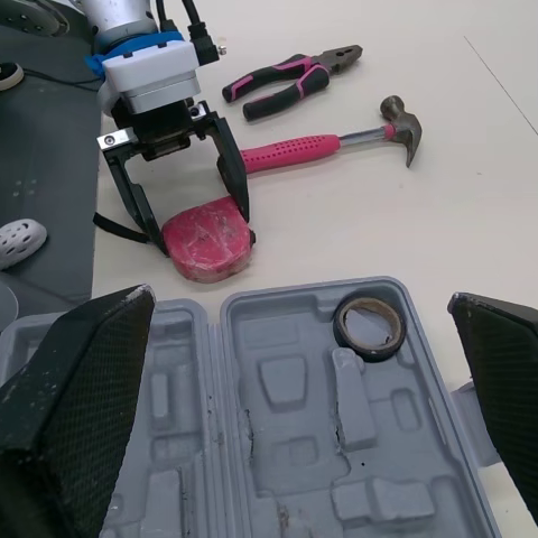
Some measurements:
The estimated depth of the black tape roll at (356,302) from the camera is 28 centimetres.
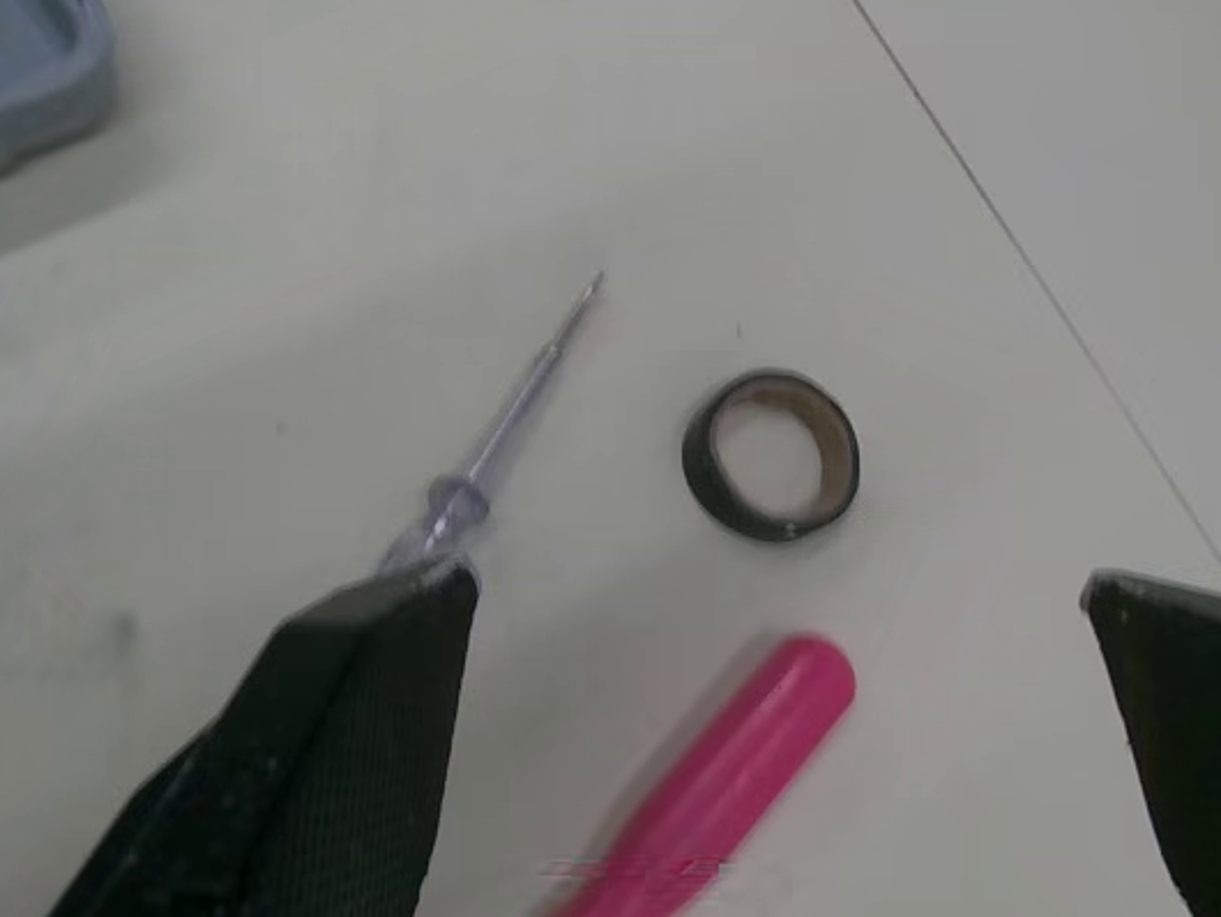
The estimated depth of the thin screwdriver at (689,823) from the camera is 18 centimetres.
